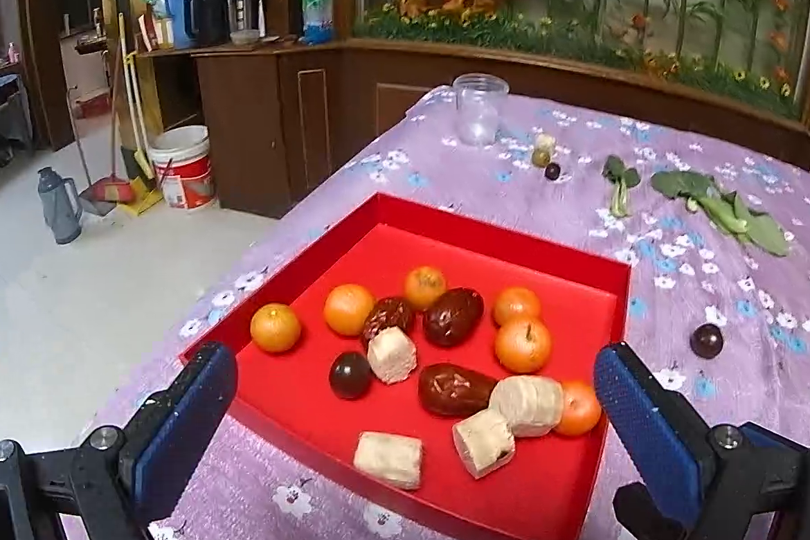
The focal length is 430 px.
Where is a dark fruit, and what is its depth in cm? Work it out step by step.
Location: (350, 374)
Endpoints: (329, 375), (372, 375)
Size in pixels = 372 - 329 = 43 px
Actual size ≈ 2.5 cm
Depth = focal length × actual size / size in pixels = 430 × 2.5 / 43 = 25.0 cm
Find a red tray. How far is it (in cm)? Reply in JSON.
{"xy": [285, 399], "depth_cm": 23.5}
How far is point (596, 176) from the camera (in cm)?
51.7
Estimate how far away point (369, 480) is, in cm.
16.7
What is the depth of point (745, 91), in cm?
113.6
